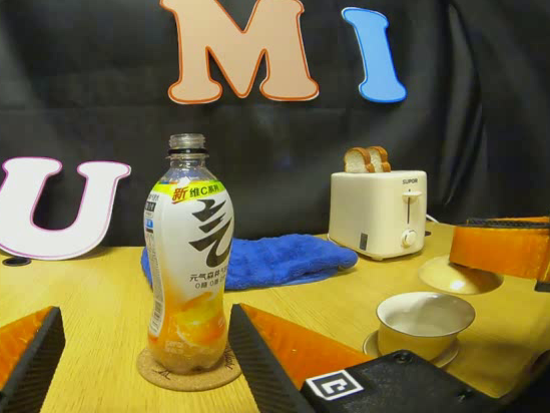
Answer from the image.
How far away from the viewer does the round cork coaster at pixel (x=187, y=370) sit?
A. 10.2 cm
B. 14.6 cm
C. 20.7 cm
C. 20.7 cm
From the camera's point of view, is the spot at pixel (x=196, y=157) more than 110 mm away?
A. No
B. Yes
B. Yes
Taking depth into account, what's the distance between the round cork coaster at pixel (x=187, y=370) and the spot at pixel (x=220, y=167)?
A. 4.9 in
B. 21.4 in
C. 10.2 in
B. 21.4 in
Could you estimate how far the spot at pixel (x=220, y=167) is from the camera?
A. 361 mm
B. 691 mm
B. 691 mm
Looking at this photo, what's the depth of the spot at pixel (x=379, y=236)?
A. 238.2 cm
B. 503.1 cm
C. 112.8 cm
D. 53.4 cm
D. 53.4 cm
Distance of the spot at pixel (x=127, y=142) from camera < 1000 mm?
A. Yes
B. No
A. Yes
